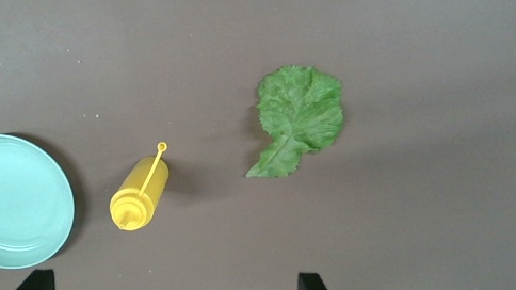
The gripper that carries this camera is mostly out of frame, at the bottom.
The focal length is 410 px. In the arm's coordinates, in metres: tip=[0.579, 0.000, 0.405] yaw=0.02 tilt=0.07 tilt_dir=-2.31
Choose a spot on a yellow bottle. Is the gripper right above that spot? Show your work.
Yellow bottle: pixel (134, 202)
Going straight down, the gripper lands at: (211, 126)
Gap right in the picture: about -0.076 m
Gap up in the picture: about -0.057 m
Picture right, in the arm's axes = (cos(yaw), sin(yaw)) = (cos(0.02), sin(0.02)) = (1.000, 0.020)
Picture up, in the arm's axes = (-sin(yaw), cos(yaw)) = (-0.020, 1.000)
Move = gap right * picture right + gap up * picture up = -0.076 * (1.000, 0.020) + (-0.057) * (-0.020, 1.000) = (-0.075, -0.059) m
Target = tip + move = (0.579, 0.000) + (-0.075, -0.059) = (0.504, -0.059) m
Length of the move = sqrt((-0.075)^2 + (-0.059)^2) = 0.095 m
Lined up (within 0.02 m)? 0.095 >= 0.02, so no
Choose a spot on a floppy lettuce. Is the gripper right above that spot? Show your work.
Floppy lettuce: pixel (301, 111)
Going straight down, the gripper lands at: (211, 126)
Gap right in the picture: about 0.119 m
Gap up in the picture: about 0.021 m
Picture right, in the arm's axes = (cos(yaw), sin(yaw)) = (cos(0.02), sin(0.02)) = (1.000, 0.020)
Picture up, in the arm's axes = (-sin(yaw), cos(yaw)) = (-0.020, 1.000)
Move = gap right * picture right + gap up * picture up = 0.119 * (1.000, 0.020) + 0.021 * (-0.020, 1.000) = (0.119, 0.023) m
Target = tip + move = (0.579, 0.000) + (0.119, 0.023) = (0.698, 0.023) m
Length of the move = sqrt(0.119^2 + 0.023^2) = 0.121 m
Lined up (within 0.02 m)? 0.121 >= 0.02, so no
